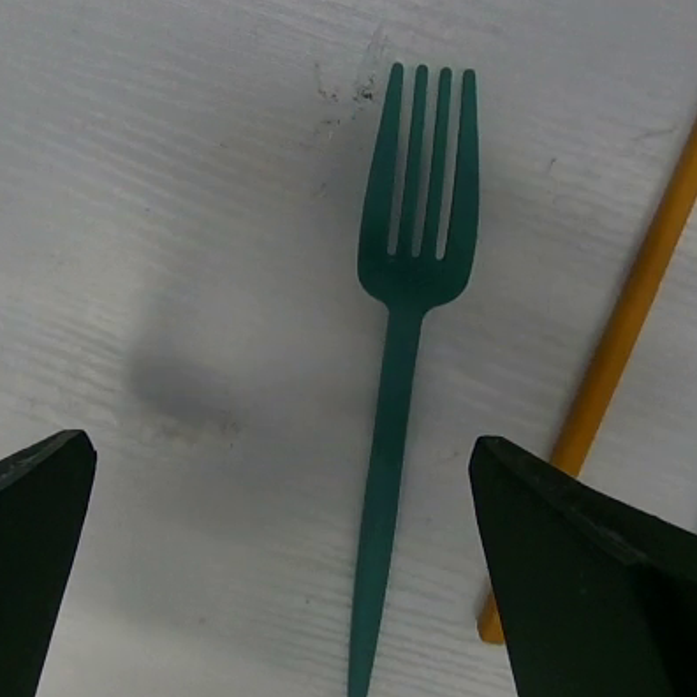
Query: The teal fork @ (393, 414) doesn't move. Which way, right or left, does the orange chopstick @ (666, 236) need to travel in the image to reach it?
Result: left
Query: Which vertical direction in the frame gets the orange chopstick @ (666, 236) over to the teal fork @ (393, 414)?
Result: down
